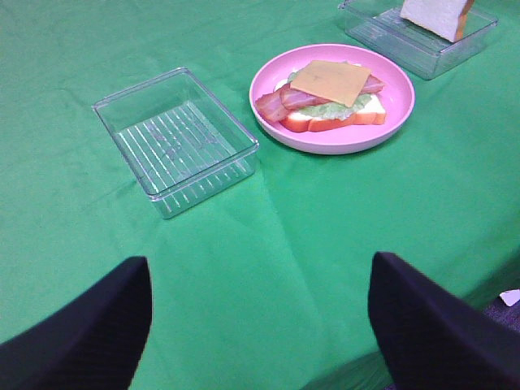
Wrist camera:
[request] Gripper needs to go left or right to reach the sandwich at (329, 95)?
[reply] Right
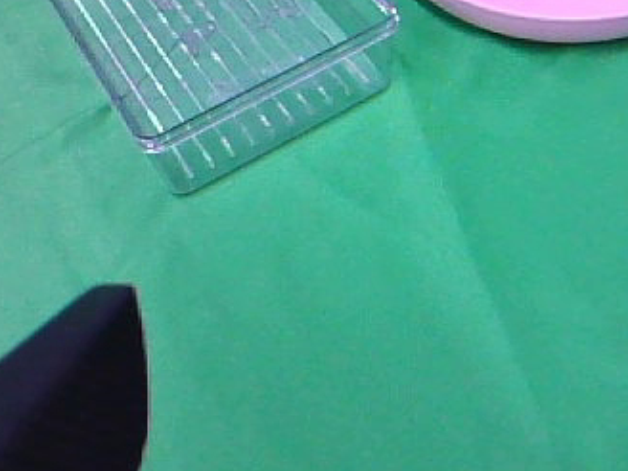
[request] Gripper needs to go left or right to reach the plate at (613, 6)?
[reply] Right
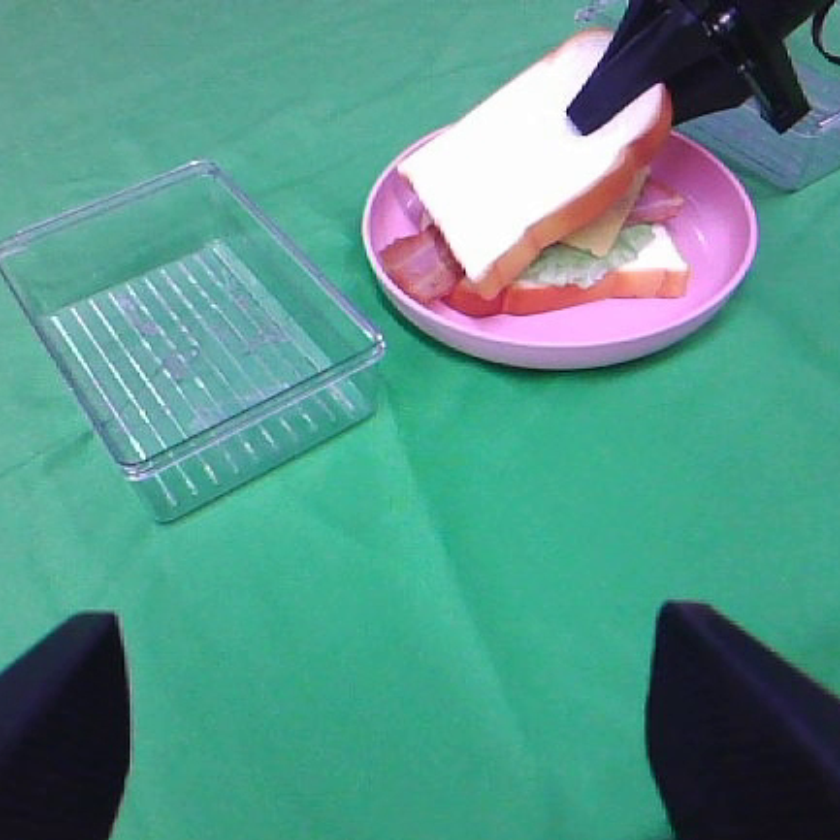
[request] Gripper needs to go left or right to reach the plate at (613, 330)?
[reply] Right
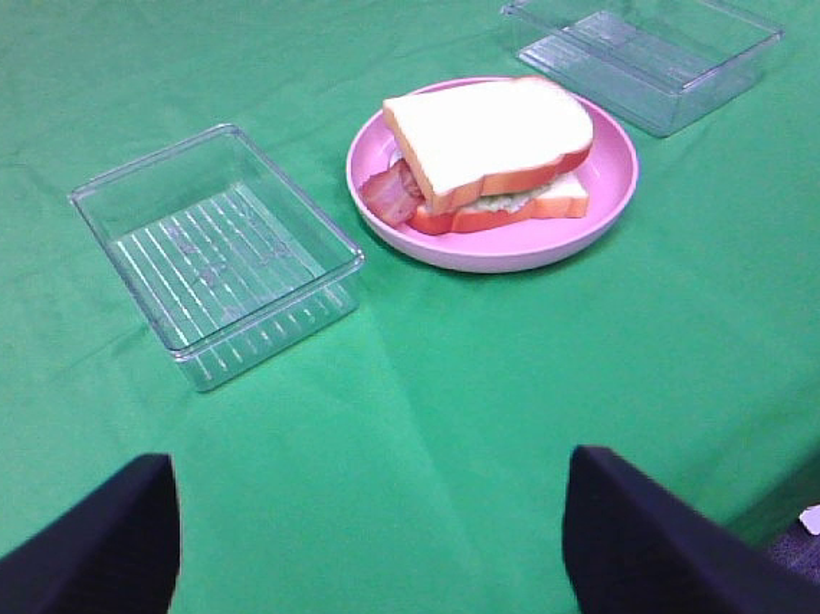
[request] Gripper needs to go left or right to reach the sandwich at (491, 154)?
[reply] Right
